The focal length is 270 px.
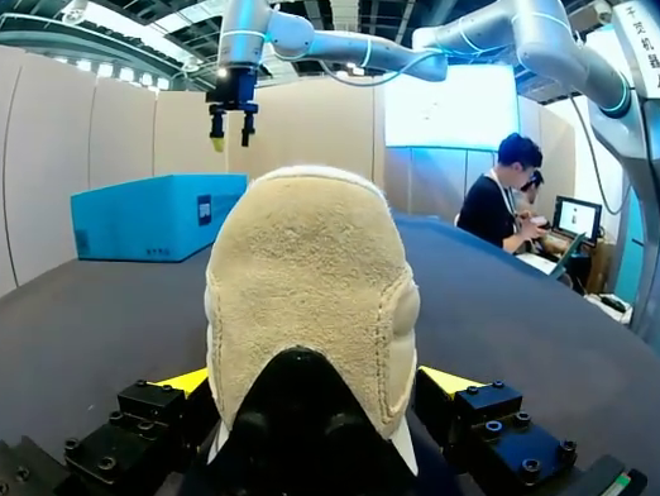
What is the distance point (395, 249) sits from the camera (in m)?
0.06

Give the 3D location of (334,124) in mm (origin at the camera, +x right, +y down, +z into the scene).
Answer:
(46, -1117, 2241)

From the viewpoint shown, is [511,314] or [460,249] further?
[460,249]

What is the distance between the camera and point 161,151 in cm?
207.4

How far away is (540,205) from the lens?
1965mm

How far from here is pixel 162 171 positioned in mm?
2149

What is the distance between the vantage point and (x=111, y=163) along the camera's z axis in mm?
1546

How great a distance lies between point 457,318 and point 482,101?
1783 millimetres

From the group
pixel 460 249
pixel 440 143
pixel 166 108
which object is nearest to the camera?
pixel 460 249

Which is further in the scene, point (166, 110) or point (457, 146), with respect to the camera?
point (166, 110)

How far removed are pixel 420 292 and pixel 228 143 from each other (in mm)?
2842

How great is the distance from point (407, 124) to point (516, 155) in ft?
3.21

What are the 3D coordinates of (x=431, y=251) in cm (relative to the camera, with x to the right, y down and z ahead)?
(19.6, 0.4, 48.9)

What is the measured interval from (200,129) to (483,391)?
292.5 cm

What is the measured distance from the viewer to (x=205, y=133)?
2.38m

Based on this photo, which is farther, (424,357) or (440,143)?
(440,143)

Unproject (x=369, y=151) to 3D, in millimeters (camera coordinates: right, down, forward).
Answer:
(350, -853, 2230)

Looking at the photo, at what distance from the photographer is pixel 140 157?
1.87m

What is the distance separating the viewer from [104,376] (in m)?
0.12

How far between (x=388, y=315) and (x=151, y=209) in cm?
42.8

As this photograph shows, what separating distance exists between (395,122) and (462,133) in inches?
22.49

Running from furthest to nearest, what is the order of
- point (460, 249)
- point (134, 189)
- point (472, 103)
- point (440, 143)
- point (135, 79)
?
point (135, 79) > point (440, 143) > point (472, 103) > point (460, 249) > point (134, 189)

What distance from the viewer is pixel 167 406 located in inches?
2.20
